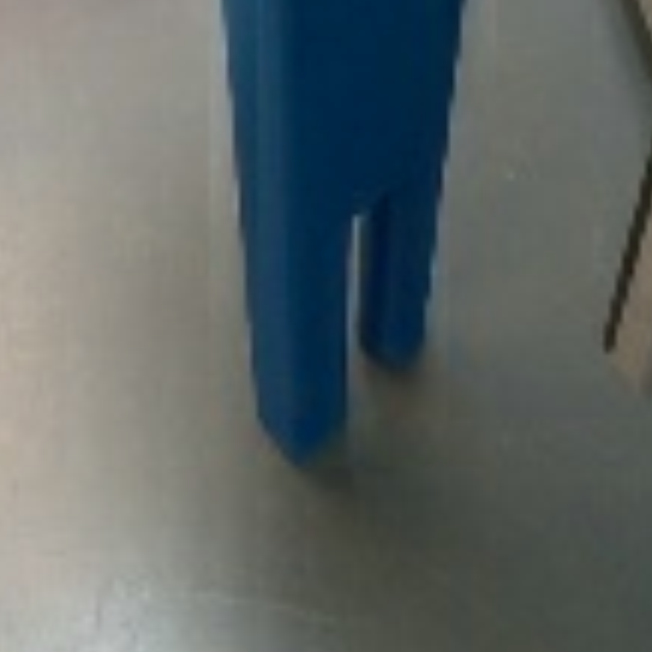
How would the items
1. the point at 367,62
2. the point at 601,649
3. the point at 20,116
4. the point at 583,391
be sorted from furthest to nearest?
the point at 20,116
the point at 583,391
the point at 601,649
the point at 367,62

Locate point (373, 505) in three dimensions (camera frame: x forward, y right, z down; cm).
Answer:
(18.7, 1.0, 2.7)

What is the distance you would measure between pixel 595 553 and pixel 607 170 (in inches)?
3.00

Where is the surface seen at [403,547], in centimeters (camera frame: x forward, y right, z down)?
(18.3, 1.5, 3.2)

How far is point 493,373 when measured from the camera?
0.654ft

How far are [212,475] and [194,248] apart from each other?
0.143ft

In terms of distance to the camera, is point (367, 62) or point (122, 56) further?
point (122, 56)

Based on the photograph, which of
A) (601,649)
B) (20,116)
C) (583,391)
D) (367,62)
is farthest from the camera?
(20,116)

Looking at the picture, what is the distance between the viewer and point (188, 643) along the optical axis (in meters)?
0.17

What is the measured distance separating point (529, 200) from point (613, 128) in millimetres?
30

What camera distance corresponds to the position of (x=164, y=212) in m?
0.22

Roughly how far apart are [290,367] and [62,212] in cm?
7.7

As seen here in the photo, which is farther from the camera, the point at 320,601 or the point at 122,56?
the point at 122,56

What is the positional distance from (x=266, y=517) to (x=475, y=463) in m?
0.04

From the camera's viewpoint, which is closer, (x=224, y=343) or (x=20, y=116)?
(x=224, y=343)

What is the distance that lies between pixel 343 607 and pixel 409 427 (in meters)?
0.03

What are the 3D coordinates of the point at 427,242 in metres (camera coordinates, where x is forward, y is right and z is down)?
(0.177, 0.020, -0.012)

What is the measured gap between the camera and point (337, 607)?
0.584 ft

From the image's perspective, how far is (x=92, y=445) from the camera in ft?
0.63

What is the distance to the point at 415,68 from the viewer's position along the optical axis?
0.464 feet

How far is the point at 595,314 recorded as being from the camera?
0.675 feet

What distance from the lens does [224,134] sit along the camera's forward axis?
0.747ft

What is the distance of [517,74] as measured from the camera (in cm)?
23.7
